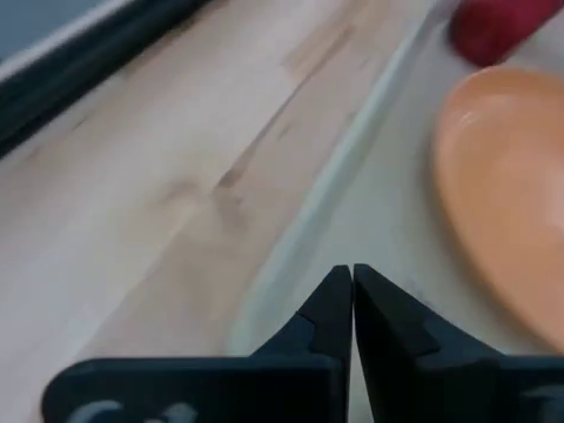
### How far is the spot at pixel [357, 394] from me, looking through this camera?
0.180 metres

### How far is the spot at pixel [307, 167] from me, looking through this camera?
0.237 metres

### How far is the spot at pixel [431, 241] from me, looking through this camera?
0.235 metres

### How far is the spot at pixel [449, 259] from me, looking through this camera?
0.232 metres

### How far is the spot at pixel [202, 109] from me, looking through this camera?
0.241 metres

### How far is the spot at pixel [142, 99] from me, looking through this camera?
0.234 metres

